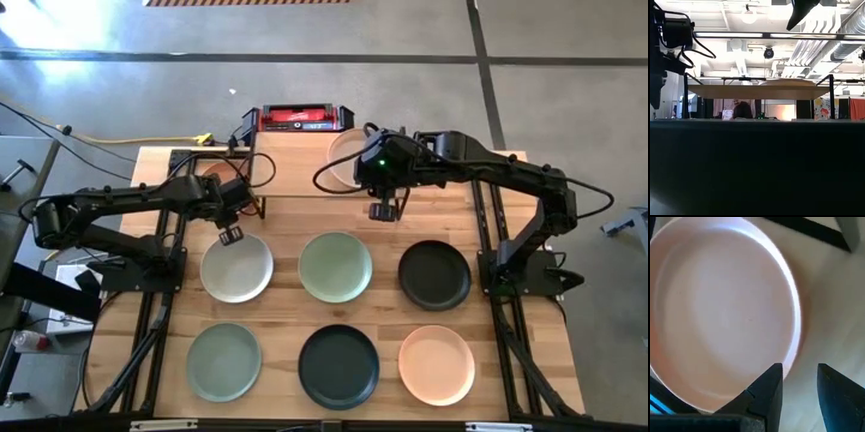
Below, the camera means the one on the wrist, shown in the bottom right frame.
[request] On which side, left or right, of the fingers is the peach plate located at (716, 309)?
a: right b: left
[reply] b: left
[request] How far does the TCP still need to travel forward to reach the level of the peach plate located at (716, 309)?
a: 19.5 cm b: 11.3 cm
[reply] b: 11.3 cm
